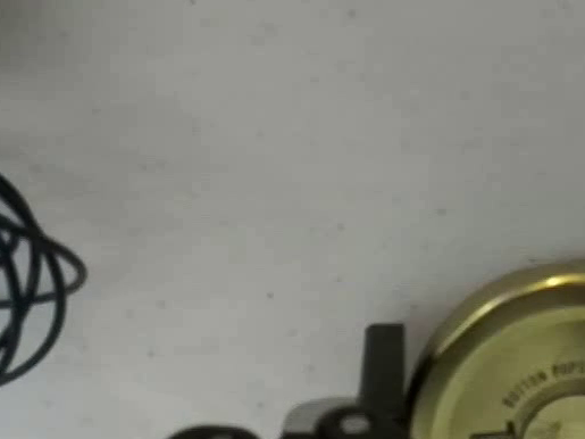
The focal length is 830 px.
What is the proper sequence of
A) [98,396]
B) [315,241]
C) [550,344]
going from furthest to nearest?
[98,396]
[315,241]
[550,344]

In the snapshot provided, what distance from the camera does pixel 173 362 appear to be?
184 millimetres

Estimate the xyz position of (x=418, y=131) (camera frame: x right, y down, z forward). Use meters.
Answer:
(0.024, -0.017, 0.158)

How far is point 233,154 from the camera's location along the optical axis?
167mm

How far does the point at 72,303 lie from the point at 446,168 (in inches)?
3.31

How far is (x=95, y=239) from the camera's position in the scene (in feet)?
0.587

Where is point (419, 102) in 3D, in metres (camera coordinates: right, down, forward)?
(0.024, -0.022, 0.156)

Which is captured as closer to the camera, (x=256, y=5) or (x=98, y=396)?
(x=256, y=5)

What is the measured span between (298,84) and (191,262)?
0.142ft

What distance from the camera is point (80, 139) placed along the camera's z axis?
17.3 centimetres

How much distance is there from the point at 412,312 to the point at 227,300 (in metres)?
0.039

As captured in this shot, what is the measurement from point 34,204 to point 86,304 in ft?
0.075

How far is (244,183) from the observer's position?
16.8cm

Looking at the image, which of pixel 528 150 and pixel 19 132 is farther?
pixel 19 132

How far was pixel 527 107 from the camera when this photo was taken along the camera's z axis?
0.499 ft

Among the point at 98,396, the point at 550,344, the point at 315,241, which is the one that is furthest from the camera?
the point at 98,396

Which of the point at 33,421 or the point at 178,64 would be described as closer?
the point at 178,64

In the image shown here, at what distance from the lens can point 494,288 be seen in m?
0.156

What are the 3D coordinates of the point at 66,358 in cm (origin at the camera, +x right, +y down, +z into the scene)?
(-4.8, 3.0, 18.9)

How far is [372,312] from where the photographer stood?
0.561 feet

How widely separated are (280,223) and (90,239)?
3.9 cm

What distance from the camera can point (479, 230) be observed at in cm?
16.1

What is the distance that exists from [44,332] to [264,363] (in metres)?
0.047
